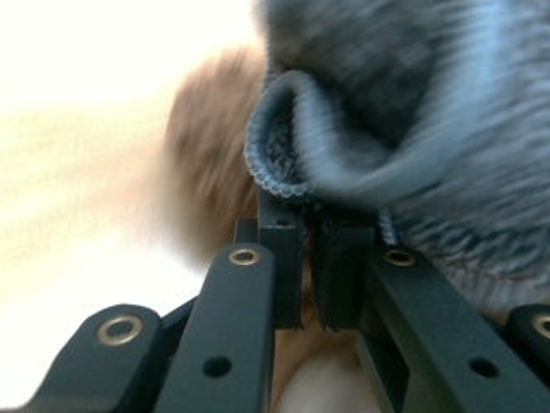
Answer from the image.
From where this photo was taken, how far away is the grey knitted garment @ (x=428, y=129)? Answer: That's 6.9 centimeters.
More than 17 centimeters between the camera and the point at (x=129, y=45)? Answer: yes
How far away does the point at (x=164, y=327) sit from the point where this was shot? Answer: Roughly 6.4 centimeters.
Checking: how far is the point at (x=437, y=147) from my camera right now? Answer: It's about 6.9 centimeters away.
